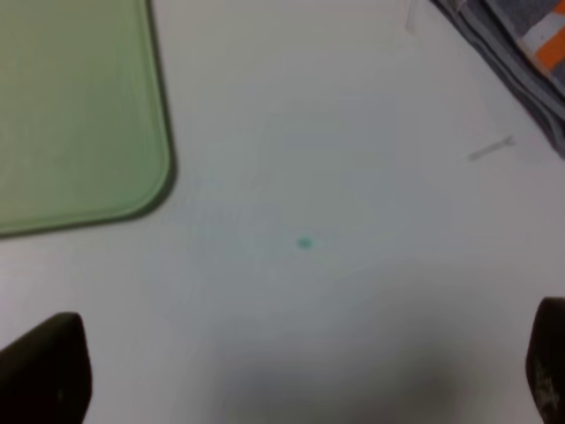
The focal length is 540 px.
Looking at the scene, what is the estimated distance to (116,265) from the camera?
300 millimetres

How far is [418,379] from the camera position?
1.150ft

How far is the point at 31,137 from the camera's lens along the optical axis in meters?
0.292

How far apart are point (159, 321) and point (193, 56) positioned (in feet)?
0.515

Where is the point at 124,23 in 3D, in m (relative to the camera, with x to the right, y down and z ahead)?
(-0.090, -0.106, 0.309)

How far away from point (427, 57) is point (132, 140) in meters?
0.207

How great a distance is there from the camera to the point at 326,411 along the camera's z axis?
330mm

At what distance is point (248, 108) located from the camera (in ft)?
1.081

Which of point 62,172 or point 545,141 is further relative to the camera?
point 545,141

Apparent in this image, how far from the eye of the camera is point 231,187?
1.057 ft

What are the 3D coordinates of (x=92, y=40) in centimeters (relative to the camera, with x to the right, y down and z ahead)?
(-10.6, -9.5, 30.3)

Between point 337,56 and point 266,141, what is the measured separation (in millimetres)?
76

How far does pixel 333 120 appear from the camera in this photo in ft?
1.133

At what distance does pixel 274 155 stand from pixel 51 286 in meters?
0.146

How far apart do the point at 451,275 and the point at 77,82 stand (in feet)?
0.862

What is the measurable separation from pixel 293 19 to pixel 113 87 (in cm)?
12.1

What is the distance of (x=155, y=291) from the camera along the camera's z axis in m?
0.305

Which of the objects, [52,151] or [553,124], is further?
[553,124]

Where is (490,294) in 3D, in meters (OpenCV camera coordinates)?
(0.144, 0.058, 0.373)

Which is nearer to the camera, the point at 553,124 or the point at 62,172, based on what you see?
the point at 62,172

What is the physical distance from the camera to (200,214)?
1.036 ft
